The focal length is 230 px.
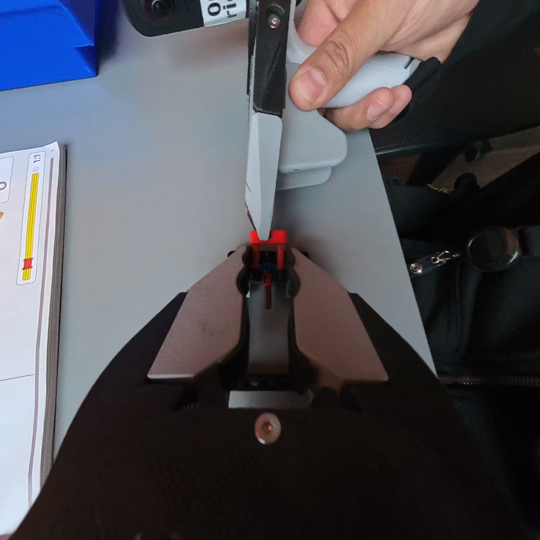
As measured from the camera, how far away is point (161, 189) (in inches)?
7.16

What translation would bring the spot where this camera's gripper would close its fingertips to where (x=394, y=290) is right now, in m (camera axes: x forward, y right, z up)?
(0.004, 0.086, -0.029)

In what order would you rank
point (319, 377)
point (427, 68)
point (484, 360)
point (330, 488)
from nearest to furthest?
point (330, 488), point (319, 377), point (427, 68), point (484, 360)

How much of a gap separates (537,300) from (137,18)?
0.306 m

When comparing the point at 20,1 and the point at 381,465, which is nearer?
the point at 381,465

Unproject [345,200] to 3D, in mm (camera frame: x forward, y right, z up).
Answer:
(174, 58, 54)

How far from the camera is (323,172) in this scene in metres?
0.160

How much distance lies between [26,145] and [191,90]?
15.0cm

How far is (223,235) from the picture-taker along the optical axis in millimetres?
171

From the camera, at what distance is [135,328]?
0.514 feet

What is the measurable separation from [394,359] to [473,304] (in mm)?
157

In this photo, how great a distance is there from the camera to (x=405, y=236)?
0.278m

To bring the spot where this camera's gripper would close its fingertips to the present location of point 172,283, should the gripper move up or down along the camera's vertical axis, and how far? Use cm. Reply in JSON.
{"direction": "down", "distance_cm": 2.5}

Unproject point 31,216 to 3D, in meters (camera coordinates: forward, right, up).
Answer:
(0.174, -0.183, 0.041)

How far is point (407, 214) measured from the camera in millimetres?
284

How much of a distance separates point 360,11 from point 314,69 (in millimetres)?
31

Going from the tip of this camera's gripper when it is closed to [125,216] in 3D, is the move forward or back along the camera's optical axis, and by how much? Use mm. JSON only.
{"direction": "forward", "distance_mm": 25}

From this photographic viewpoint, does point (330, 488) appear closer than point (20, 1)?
Yes

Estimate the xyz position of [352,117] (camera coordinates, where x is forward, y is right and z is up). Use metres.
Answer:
(0.150, 0.055, 0.101)

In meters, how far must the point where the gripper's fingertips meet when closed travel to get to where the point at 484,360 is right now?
0.177

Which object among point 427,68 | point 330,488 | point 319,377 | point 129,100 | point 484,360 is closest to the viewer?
point 330,488

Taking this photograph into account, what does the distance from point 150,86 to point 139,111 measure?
1.13 inches

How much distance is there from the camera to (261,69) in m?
0.107

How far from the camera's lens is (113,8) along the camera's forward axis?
232 millimetres

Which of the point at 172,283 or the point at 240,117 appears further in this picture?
the point at 240,117

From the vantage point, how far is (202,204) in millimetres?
178

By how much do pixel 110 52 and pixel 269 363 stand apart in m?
0.319
